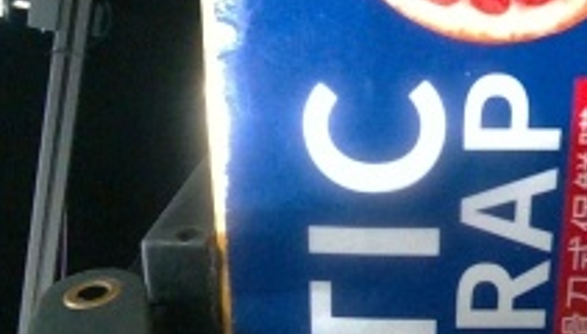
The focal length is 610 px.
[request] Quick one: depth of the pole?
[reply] 84.0 cm
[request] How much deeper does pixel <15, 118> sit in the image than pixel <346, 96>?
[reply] 79.3 cm
